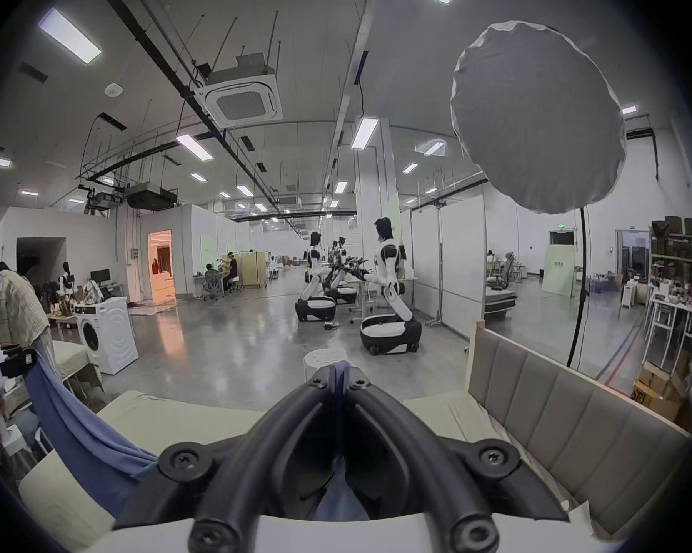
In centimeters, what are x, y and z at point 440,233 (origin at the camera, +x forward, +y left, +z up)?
(311.7, -144.0, 65.6)

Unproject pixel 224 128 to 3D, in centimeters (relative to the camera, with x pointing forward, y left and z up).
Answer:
(332.8, 244.4, 302.9)

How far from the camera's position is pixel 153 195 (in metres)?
4.474

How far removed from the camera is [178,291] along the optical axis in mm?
5948

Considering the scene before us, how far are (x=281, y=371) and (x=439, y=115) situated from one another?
24.023 feet

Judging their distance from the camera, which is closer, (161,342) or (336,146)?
(161,342)

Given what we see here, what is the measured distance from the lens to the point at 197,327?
350.6cm

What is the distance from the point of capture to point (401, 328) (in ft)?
7.866

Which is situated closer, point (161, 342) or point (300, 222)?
point (161, 342)

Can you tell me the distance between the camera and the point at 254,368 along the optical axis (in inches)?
86.00

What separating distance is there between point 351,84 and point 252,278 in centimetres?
682.2

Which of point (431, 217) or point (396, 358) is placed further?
point (431, 217)

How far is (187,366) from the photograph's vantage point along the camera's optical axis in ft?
6.665

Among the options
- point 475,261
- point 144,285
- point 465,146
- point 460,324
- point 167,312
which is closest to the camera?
point 465,146

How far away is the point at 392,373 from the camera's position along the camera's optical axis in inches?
80.32

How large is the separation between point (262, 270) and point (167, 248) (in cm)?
363.6

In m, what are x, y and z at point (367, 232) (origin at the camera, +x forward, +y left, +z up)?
(6.037, -0.617, 1.226)

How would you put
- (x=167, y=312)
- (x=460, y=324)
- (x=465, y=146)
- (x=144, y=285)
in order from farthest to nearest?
(x=144, y=285), (x=167, y=312), (x=460, y=324), (x=465, y=146)

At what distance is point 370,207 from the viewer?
19.596 feet

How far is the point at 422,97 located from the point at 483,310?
5.382 metres

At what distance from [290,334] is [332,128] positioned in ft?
20.029

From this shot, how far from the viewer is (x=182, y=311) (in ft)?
14.821

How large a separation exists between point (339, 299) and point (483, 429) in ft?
14.702
